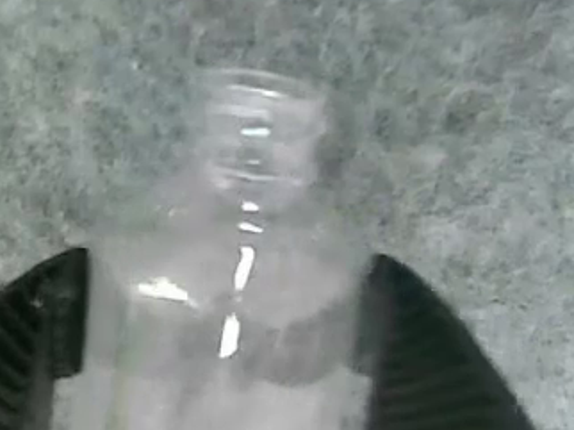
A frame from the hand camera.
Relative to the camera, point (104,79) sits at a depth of 12.7 centimeters.
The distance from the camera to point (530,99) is 14.3 centimeters.
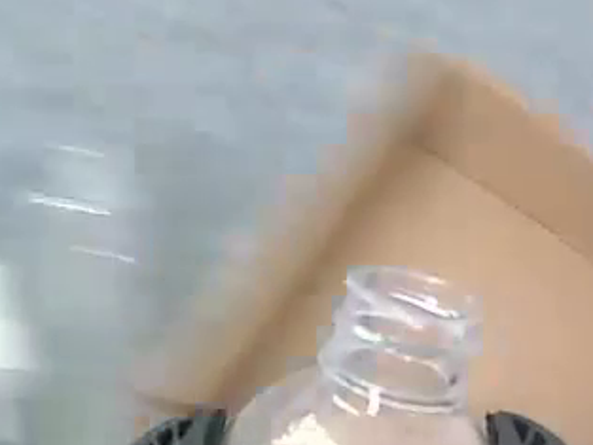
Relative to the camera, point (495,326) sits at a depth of 32.6 centimeters.
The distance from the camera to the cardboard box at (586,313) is 33.4 centimeters.
